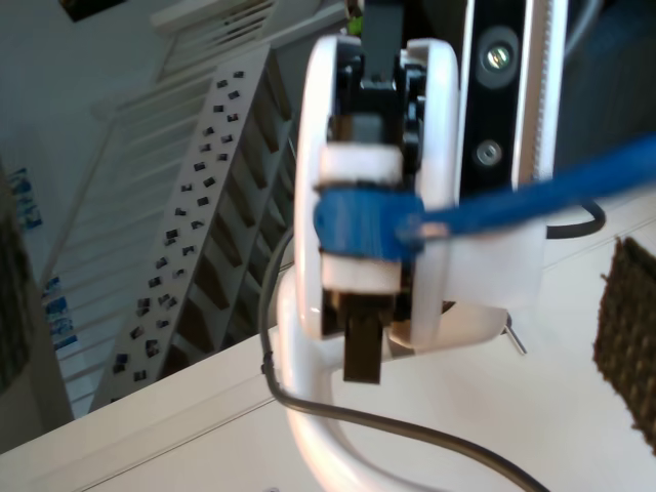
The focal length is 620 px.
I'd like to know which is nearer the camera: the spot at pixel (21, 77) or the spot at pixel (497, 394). spot at pixel (497, 394)
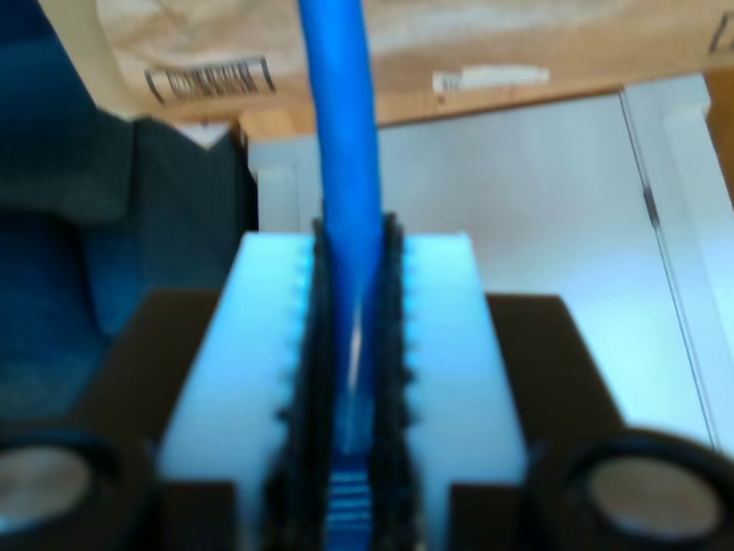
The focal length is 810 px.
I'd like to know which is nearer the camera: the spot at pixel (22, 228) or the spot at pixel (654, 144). spot at pixel (22, 228)
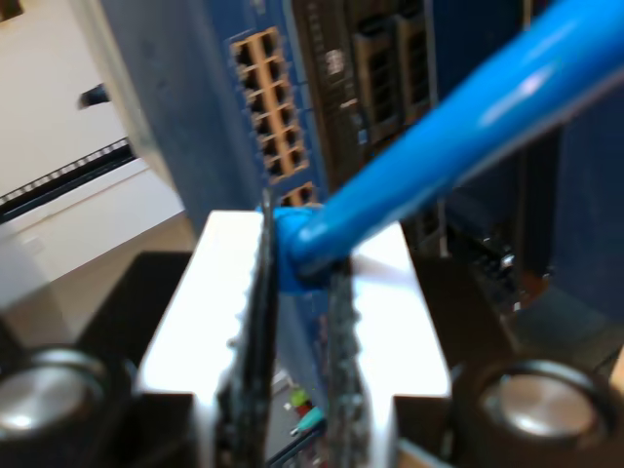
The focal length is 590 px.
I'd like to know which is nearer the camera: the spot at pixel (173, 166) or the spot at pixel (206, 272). spot at pixel (206, 272)
